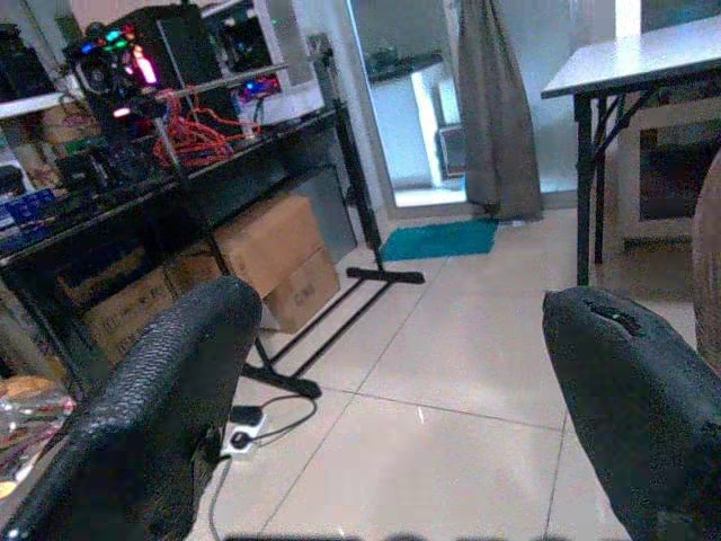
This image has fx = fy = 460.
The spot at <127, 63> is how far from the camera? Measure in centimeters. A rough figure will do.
125cm or so.
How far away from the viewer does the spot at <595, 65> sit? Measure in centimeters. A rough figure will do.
It's 94cm away.
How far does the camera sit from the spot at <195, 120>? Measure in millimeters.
It's 1130mm away.
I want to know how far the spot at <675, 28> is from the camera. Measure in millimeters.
The depth is 1095mm.
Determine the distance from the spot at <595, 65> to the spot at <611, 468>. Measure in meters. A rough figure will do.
Close to 1.07m.
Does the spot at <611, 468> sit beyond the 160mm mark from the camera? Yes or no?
no
